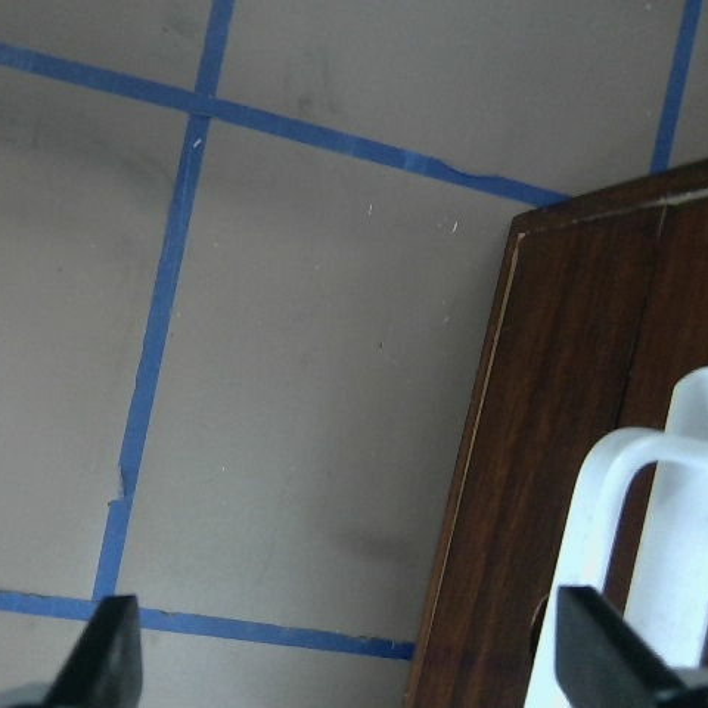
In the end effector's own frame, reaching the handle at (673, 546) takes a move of 9.4 cm to the right, 0.3 cm up and 2.9 cm forward.
